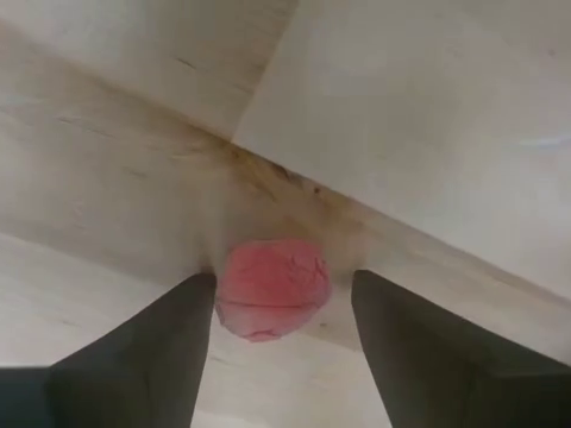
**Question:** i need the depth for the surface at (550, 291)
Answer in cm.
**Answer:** 11.5 centimetres.

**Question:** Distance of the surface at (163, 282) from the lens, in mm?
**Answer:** 93 millimetres.

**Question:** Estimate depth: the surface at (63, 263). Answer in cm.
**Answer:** 8.6 centimetres.

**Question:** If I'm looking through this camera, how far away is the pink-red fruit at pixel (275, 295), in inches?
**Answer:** 3.6 inches.

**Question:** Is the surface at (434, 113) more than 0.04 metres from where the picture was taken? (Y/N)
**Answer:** Y.

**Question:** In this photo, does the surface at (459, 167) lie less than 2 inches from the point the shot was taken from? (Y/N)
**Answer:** N.

